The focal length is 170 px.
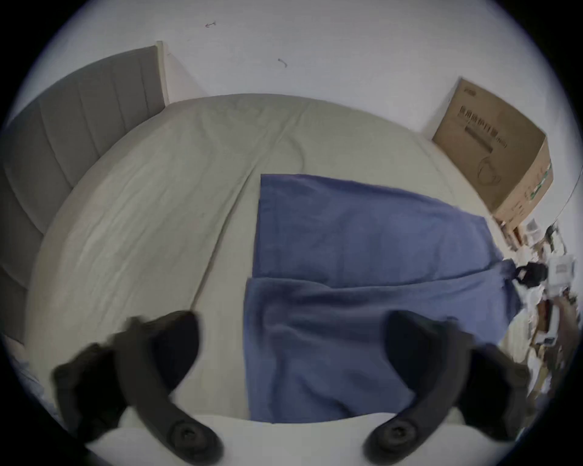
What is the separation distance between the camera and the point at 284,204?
220mm

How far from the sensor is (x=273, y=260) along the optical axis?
0.573 feet

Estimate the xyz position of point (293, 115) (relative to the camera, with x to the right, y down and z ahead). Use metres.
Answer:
(0.004, -0.352, 0.435)

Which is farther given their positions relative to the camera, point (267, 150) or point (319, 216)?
point (267, 150)

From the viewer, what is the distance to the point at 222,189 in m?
0.223

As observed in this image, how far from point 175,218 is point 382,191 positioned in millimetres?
317

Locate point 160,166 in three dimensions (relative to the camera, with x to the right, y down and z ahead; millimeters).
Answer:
(-245, -127, 246)

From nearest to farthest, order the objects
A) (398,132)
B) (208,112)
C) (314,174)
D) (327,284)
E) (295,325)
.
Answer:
1. (295,325)
2. (327,284)
3. (314,174)
4. (208,112)
5. (398,132)

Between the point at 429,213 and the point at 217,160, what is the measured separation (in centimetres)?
40.3

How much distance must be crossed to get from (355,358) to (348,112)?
0.771 meters

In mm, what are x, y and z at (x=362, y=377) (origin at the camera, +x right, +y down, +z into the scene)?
(66, 133, 115)

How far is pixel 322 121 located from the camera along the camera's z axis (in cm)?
43.3

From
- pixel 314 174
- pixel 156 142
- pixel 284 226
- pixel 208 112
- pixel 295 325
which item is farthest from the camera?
pixel 208 112

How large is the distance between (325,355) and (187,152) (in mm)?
385

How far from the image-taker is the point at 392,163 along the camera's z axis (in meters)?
0.344

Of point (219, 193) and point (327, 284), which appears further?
point (219, 193)

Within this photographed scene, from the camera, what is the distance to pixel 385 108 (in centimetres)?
63.4

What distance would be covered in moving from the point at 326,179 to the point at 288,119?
0.276m

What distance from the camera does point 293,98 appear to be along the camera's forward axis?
58.4 centimetres

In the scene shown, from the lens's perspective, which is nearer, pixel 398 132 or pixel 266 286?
pixel 266 286

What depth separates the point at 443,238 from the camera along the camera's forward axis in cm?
23.4

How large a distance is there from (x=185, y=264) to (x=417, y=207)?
372mm

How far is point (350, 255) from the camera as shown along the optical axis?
19.0 cm
